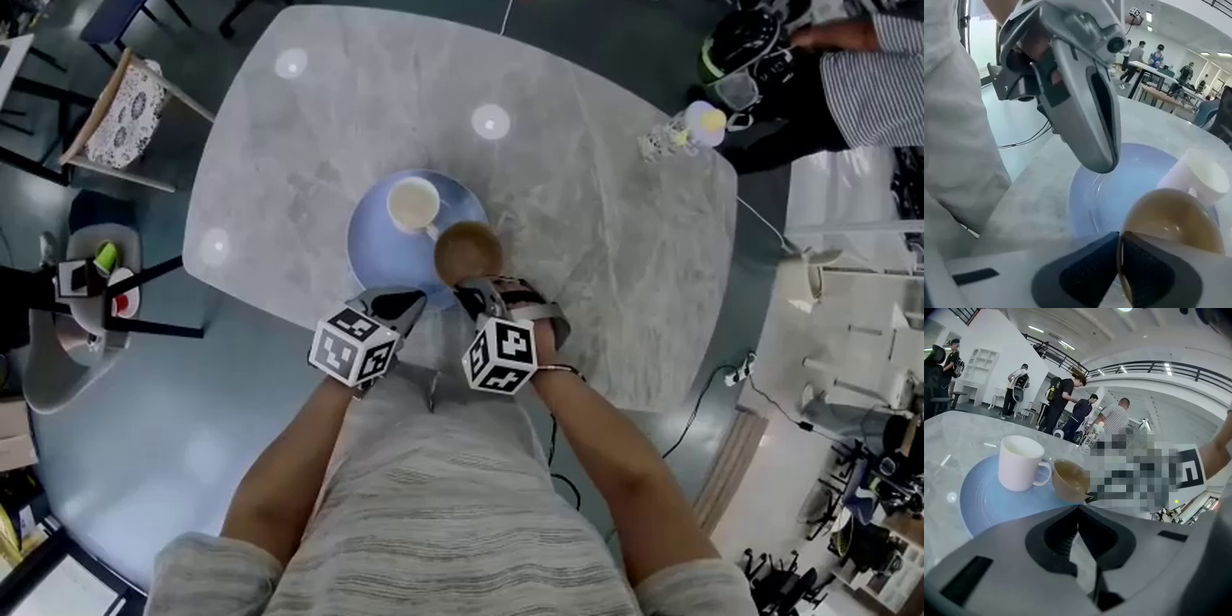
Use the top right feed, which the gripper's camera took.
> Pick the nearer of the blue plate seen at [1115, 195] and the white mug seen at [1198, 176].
The white mug sits closer.
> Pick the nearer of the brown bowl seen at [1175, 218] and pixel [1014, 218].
The brown bowl seen at [1175, 218] sits closer.
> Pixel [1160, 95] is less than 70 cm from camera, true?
no
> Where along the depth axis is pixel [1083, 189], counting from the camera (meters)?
Depth: 0.192 m.
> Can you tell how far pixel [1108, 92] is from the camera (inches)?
About 5.1 in from the camera.
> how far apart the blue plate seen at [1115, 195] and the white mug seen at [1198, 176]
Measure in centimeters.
Roughly 12.8 cm.
